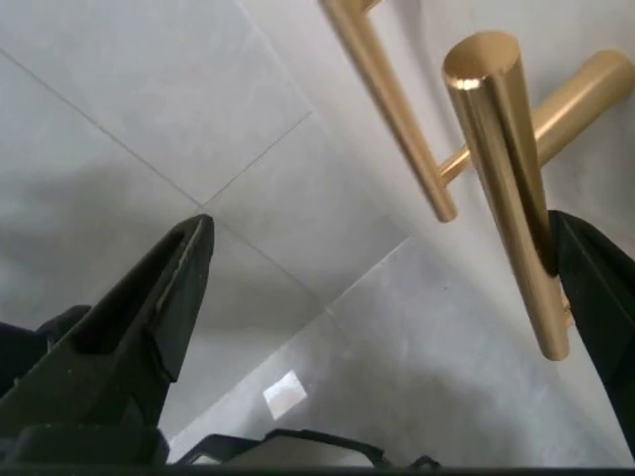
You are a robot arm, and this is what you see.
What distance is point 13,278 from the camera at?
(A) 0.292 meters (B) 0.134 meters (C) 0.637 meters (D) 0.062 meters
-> (C)
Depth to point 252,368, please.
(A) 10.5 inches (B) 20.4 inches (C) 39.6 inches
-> (C)
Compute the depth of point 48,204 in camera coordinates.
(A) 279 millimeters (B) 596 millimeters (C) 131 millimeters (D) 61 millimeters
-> (B)
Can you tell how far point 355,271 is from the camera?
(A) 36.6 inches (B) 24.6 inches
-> (A)
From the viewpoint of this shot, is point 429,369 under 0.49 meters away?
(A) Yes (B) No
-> (B)
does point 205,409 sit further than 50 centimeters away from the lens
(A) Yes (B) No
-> (A)
